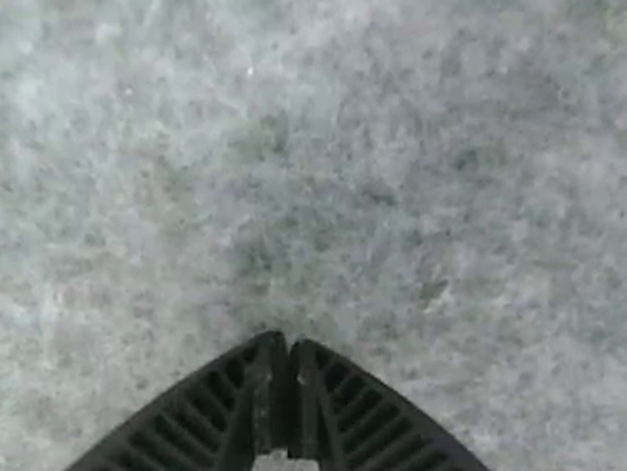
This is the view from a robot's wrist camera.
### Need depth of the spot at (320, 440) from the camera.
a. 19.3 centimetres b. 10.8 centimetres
b. 10.8 centimetres

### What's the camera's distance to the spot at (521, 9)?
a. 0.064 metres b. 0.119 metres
b. 0.119 metres

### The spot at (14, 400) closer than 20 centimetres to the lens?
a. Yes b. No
a. Yes

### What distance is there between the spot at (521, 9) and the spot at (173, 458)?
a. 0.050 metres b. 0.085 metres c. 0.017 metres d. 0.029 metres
b. 0.085 metres

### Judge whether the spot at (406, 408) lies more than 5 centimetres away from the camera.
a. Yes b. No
a. Yes

